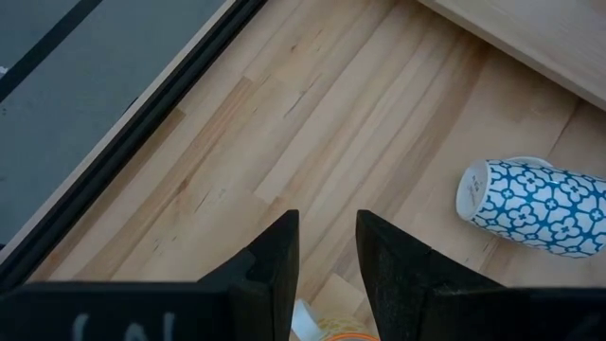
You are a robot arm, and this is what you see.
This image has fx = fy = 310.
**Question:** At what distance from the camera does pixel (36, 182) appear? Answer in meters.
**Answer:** 1.155

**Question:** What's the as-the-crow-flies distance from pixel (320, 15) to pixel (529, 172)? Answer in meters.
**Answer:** 0.290

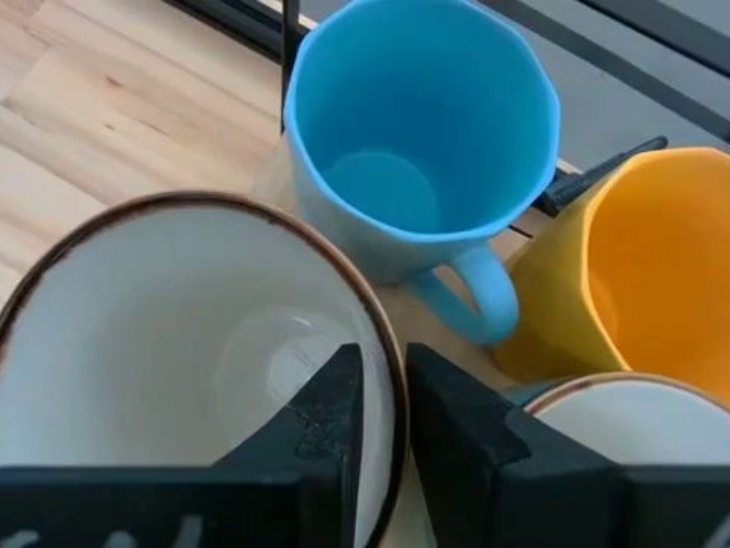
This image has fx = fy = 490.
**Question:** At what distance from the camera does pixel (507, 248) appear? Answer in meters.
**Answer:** 0.257

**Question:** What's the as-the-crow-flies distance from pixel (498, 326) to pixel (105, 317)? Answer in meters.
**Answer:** 0.117

